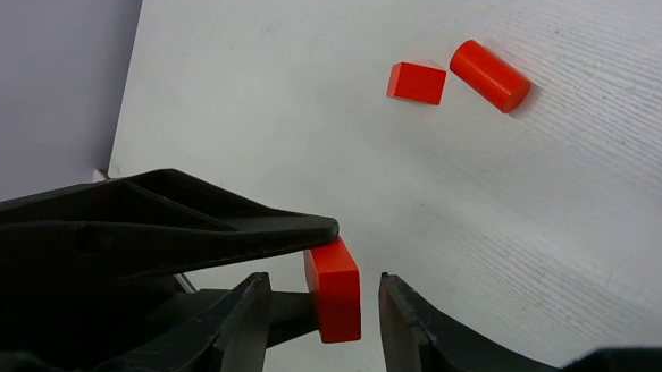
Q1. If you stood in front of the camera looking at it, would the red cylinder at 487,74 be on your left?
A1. yes

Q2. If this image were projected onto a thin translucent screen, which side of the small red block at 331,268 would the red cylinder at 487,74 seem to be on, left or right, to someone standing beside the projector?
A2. right

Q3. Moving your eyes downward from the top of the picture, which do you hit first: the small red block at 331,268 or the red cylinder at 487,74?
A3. the red cylinder

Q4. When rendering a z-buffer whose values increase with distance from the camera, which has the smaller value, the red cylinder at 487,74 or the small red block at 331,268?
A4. the small red block

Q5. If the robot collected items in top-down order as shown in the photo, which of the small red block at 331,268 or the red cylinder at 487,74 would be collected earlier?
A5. the red cylinder

